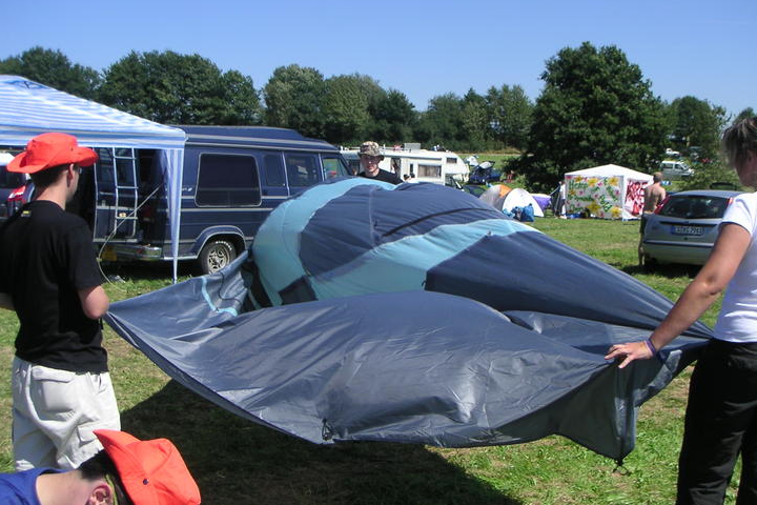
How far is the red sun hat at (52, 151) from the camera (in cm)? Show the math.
Opposite edges: (6, 166), (97, 154)
Real span ≈ 35.6 cm
Apparent span = √((97 - 6)² + (166 - 154)²) = 92 px
Focal length ≈ 920 px
Distance = focal length × real span / apparent span = 920 × 35.6 / 92 = 356.0 cm
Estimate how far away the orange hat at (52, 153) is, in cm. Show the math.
Opposite edges: (6, 166), (97, 154)
Real span ≈ 35.6 cm
Apparent span = √((97 - 6)² + (166 - 154)²) = 92 px
Distance = focal length × real span / apparent span = 920 × 35.6 / 92 = 356.0 cm
